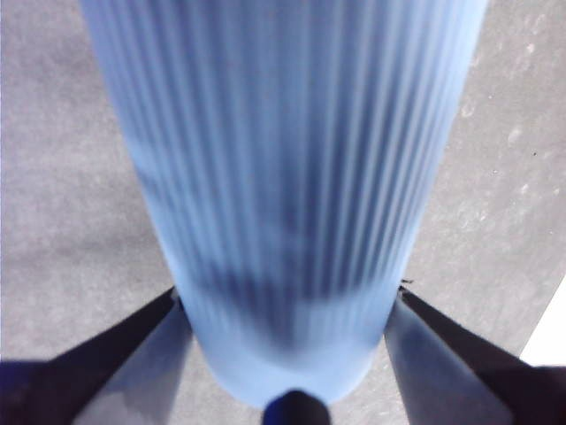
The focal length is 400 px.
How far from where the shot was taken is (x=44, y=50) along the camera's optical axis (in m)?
0.140

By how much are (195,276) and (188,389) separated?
23.0 centimetres

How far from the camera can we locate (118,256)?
0.198 metres

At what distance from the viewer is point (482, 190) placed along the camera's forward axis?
37.6cm

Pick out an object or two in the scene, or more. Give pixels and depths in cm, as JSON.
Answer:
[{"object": "cup", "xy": [287, 177], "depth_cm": 6.3}]

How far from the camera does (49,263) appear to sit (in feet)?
0.591

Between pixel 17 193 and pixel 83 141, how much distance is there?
33 mm

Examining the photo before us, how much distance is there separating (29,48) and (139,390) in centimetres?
12.1

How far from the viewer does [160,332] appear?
0.098 metres

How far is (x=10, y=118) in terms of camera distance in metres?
0.145

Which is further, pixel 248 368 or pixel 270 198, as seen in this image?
pixel 248 368

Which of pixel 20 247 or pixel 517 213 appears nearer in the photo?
pixel 20 247

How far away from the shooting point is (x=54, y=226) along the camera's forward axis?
0.567 ft

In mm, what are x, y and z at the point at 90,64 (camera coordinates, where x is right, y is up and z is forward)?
(-75, 55, 151)

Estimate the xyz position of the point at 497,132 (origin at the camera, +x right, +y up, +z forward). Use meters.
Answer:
(0.175, 0.067, 0.338)

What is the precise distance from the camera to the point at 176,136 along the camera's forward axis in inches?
2.44

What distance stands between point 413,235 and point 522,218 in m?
0.442

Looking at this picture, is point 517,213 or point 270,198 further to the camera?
point 517,213
